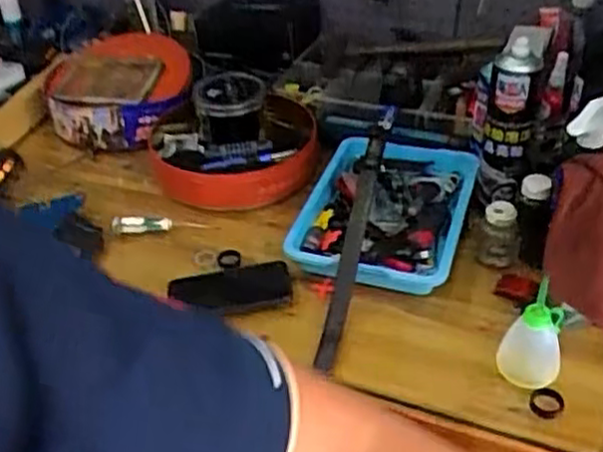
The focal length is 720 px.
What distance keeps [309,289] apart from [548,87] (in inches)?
27.68

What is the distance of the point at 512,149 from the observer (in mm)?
1085

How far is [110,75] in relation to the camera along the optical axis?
1331 millimetres

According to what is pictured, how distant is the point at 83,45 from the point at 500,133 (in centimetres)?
85.7

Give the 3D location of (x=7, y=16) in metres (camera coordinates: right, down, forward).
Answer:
(-0.624, -0.445, 1.502)

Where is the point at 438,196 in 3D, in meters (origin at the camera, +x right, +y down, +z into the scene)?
(0.216, -0.047, 1.144)

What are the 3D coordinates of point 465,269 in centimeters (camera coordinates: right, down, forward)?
(24.3, 6.4, 107.1)

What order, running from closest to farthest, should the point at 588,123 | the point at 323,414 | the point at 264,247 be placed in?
the point at 323,414, the point at 588,123, the point at 264,247

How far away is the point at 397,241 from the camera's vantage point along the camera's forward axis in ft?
3.45

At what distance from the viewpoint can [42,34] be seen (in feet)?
4.79

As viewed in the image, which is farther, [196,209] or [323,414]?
[196,209]

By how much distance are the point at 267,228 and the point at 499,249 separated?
1.126 feet

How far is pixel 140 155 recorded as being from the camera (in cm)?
120.5

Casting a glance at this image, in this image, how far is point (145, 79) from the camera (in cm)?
133.1

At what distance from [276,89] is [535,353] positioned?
780 millimetres

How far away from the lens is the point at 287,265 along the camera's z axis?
40.22 inches

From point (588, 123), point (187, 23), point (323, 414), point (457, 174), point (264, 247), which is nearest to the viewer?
point (323, 414)

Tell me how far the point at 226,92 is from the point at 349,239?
398 mm

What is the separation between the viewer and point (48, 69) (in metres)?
1.42

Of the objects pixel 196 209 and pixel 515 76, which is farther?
pixel 196 209

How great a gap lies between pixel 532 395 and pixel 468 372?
84mm

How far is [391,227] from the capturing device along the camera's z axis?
108.2cm

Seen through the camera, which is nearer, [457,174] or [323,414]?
[323,414]
